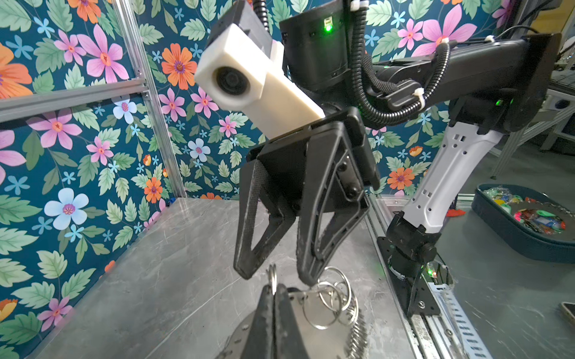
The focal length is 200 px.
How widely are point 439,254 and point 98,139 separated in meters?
0.952

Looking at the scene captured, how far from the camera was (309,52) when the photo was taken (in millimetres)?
172

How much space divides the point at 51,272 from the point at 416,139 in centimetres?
102.5

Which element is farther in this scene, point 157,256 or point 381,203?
point 381,203

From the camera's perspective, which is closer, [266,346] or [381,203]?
[266,346]

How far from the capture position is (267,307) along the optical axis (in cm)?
7.9

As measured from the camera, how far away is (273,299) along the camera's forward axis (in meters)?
0.084

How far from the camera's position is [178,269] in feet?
1.741

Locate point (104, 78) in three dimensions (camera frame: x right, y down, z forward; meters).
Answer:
(-0.466, -0.263, 0.547)

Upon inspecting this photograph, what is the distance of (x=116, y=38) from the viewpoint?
1.897 ft

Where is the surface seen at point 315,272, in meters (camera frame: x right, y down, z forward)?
(0.021, 0.045, 0.106)

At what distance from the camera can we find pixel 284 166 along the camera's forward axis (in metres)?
0.158

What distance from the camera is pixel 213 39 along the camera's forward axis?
4.36 inches

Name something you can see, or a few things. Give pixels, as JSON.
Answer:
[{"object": "tray", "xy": [523, 248]}, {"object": "small ring", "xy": [273, 277]}]

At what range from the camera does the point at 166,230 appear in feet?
2.160

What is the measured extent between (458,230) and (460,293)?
0.223 metres

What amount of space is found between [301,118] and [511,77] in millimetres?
334

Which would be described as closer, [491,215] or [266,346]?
[266,346]
